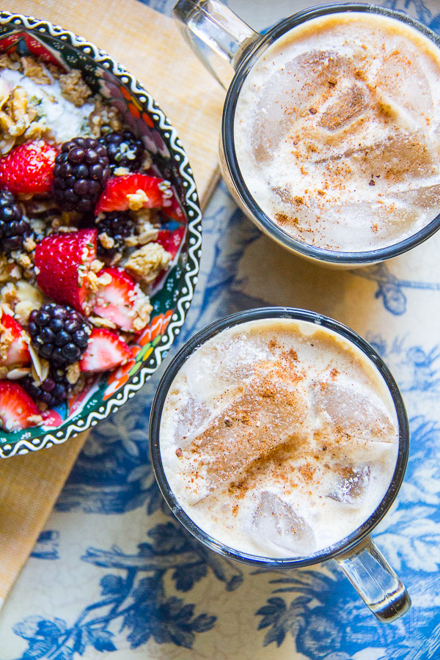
**Question:** narrower than 0.2 m, the glass mug at (345, 549)?
**Answer:** Yes.

**Question:** 0.04 m wide hole, the coffee drink at (278, 437) pass or not
**Answer:** No.

**Question:** the dark purple blackberry at (80, 174) how wide
(in m) Leave out the unit.
**Answer:** 0.019

**Question:** teleop here, will the sliced strawberry at (67, 267) fit between the pads at 0.05 m open?
**Answer:** Yes.

**Question:** Would you mind estimating how wide the ice cube at (247, 431) is? (in m) Leave out the unit.
**Answer:** 0.022

**Question:** how far is it the dark purple blackberry at (80, 174) to the sliced strawberry at (67, 267)
(in m) Leave out the unit.
**Answer:** 0.032

